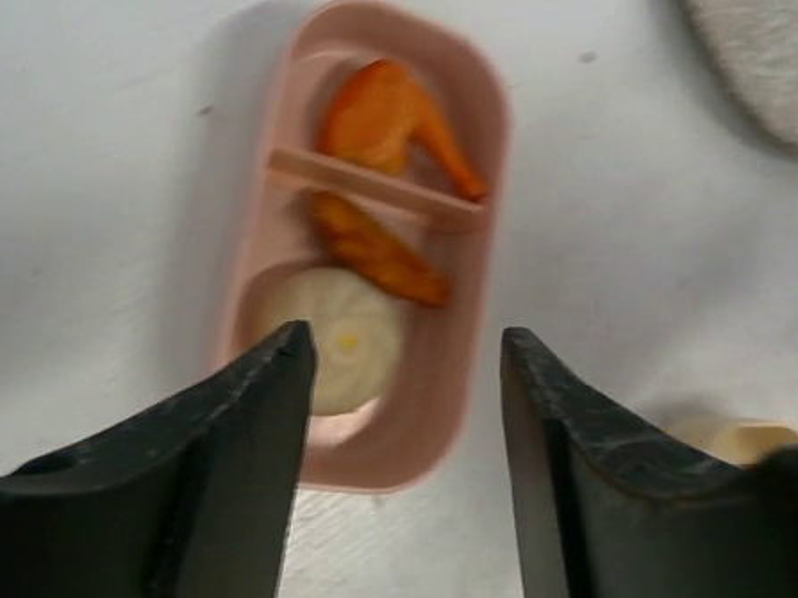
Relative to the end effector, the pink tray at (377, 448) falls on the left.
Relative to the camera, the pink tray at (377, 448) sits at a depth of 29 cm.
